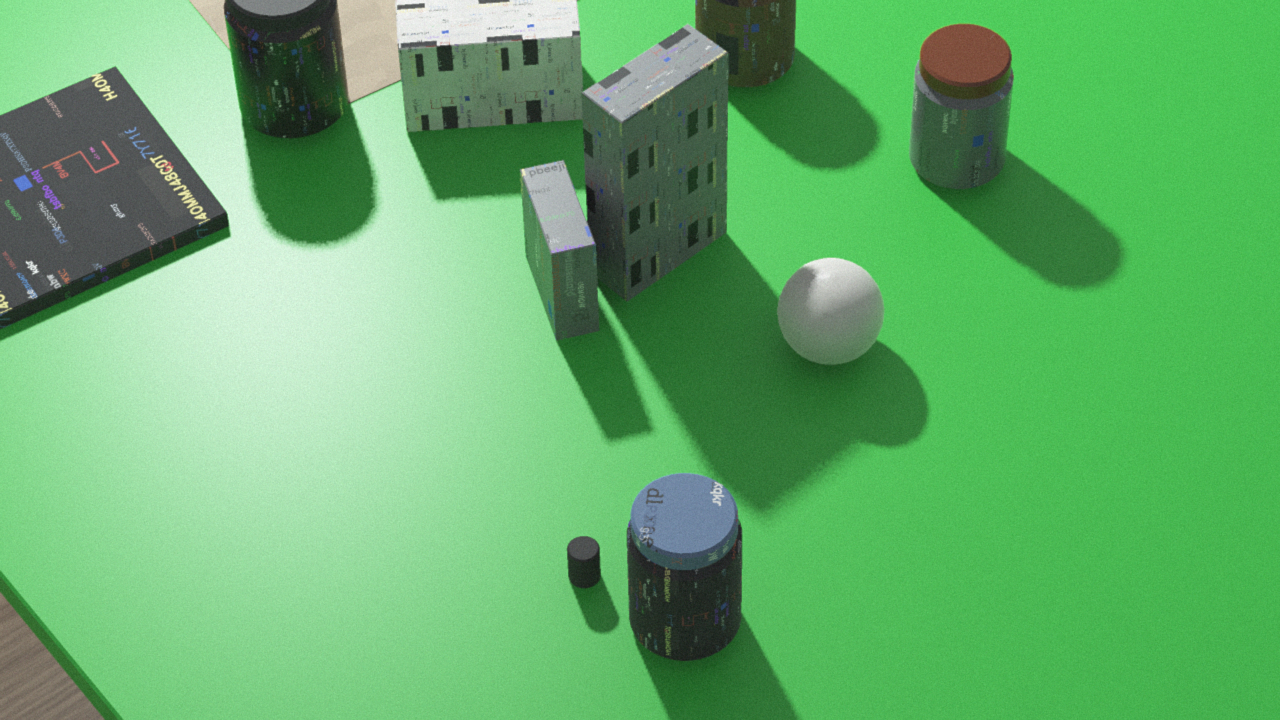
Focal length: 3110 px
(1) Quick sanity check: the box @ (x=560, y=250) more than 1 m out from the camera?
Solution: Yes
(2) Distance between the cylinder @ (x=583, y=562) and the jar @ (x=684, y=567) please
[m]
Solution: 0.10 m
(3) What is the distance between the camera and the cylinder @ (x=583, y=562) (m)?
Solution: 1.83 m
(4) How far away does the spot at (x=1166, y=525) sit from the point where this was shot (m)?
Solution: 1.87 m
(5) Of the jar @ (x=684, y=567) and the spot at (x=495, y=186), which has the smaller depth?
Solution: The jar @ (x=684, y=567)
(6) Under 1.1 m from the camera, the ball @ (x=831, y=311)?
Solution: No
(7) Please tell me the depth of the spot at (x=810, y=293) as seen from the camera. [m]
Solution: 1.91 m
(8) What is the distance between the camera and the spot at (x=923, y=637) (m)?
Solution: 1.82 m
